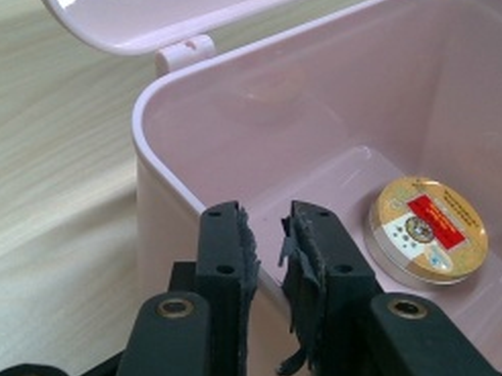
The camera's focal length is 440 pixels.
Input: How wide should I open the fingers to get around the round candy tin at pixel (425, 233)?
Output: 6.7 centimetres
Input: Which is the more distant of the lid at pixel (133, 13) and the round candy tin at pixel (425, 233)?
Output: The round candy tin
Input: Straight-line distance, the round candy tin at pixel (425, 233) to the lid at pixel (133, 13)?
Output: 19.5 centimetres
